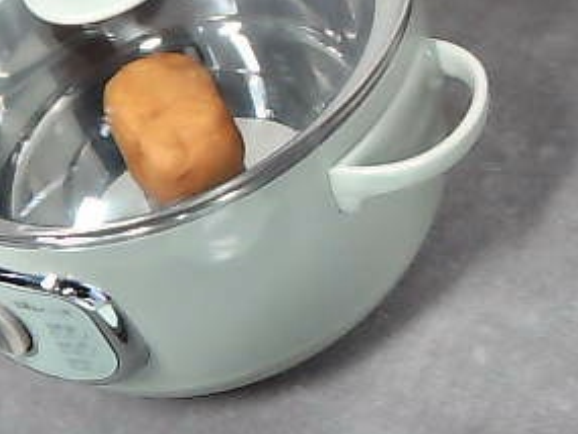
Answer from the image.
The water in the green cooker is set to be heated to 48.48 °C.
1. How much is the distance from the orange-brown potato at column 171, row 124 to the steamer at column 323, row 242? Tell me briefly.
96mm or so.
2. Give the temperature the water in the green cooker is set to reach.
48.48 °C
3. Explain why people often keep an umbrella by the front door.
It is easy to grab on the way out when it is raining.
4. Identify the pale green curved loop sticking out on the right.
It is a side handle of the cooking pot.
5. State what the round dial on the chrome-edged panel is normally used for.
Adjusting the appliance's settings
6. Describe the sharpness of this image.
The image is somewhat soft, with little fine detail and unreadable small print on the panel.
